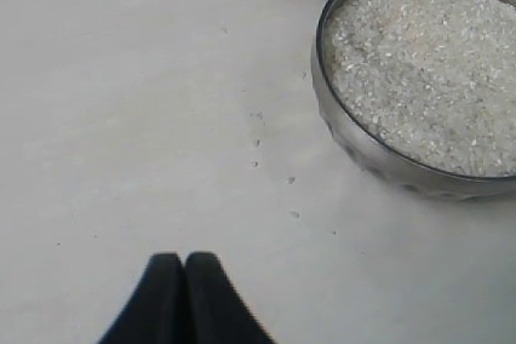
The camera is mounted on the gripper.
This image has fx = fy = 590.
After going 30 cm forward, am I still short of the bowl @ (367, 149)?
No.
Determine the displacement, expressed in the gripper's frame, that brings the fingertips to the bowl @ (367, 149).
Right by 9.0 cm, down by 3.3 cm and forward by 16.7 cm.
